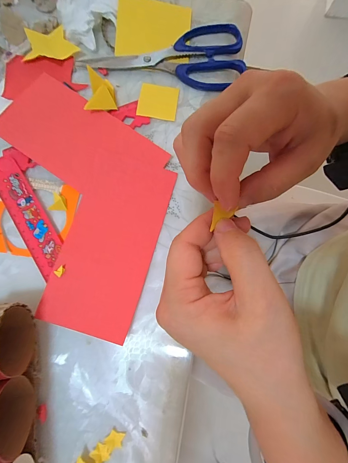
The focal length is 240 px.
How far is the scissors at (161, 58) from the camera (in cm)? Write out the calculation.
Opposite edges: (76, 63), (242, 39)
Actual size parallel to the image plane ≈ 18.9 cm
Size in pixels = √((242 - 76)² + (63 - 39)²) = 168 px
Depth = focal length · actual size / size in pixels = 240 · 18.9 / 168 = 27.0 cm
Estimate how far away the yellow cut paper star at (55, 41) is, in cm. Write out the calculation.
Opposite edges: (28, 53), (79, 51)
Actual size parallel to the image plane ≈ 5.8 cm
Size in pixels = √((79 - 28)² + (53 - 51)²) = 51 px
Depth = focal length · actual size / size in pixels = 240 · 5.8 / 51 = 27.3 cm
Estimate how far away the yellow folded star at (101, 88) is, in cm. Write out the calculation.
Opposite edges: (88, 65), (88, 110)
Actual size parallel to the image plane ≈ 4.6 cm
Size in pixels = 110 - 65 = 45 px
Depth = focal length · actual size / size in pixels = 240 · 4.6 / 45 = 24.5 cm
